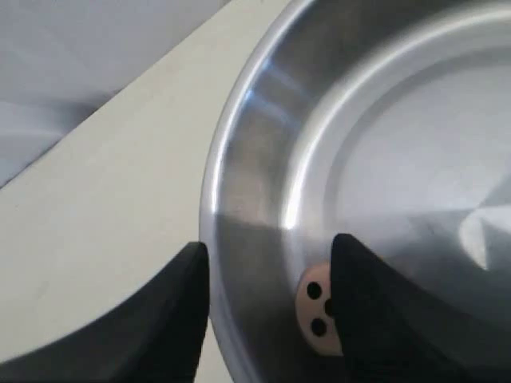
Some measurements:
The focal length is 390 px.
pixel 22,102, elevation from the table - 4.7 centimeters
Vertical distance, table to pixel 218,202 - 4.6 centimeters
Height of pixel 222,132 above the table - 4.5 centimeters
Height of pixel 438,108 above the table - 0.0 centimeters
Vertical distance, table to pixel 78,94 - 2.4 centimeters
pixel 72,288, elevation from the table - 0.0 centimeters
